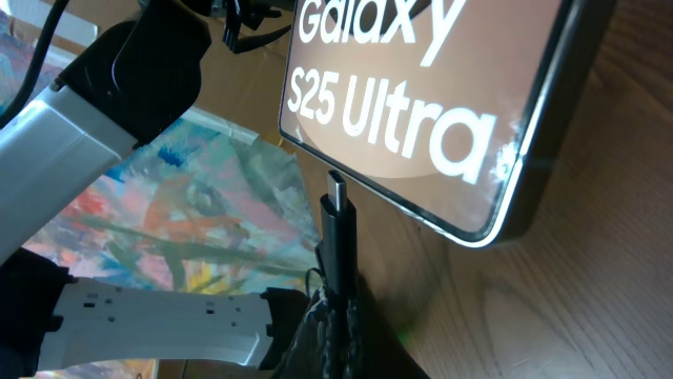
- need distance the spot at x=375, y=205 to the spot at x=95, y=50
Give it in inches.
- 17.4 in
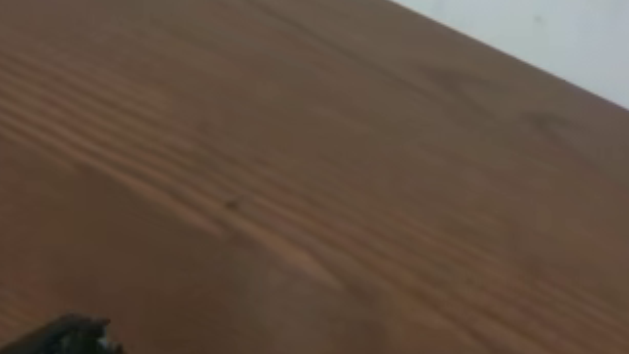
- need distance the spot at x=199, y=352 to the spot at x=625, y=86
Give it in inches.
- 18.2 in
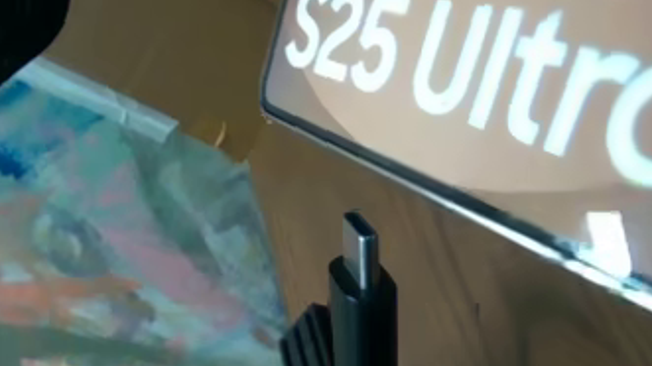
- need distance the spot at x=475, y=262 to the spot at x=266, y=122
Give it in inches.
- 19.0 in
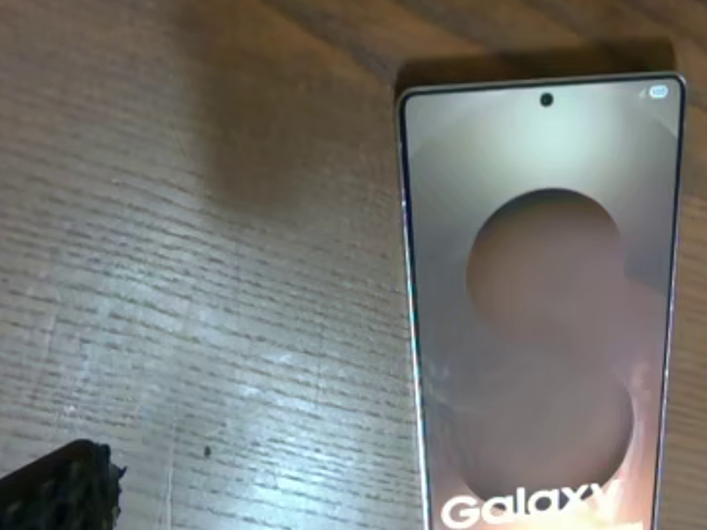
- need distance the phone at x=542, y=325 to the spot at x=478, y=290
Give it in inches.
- 0.9 in
